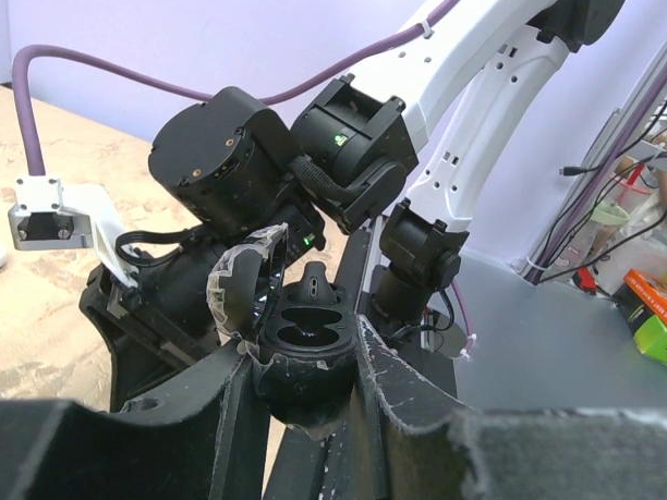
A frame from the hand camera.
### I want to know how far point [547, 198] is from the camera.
about 716 millimeters

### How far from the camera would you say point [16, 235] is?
about 223 millimeters

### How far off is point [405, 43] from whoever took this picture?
about 289 millimeters

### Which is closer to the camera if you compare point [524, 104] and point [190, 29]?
point [524, 104]

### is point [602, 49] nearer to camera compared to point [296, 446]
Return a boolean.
false

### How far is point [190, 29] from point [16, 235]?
about 600 millimeters

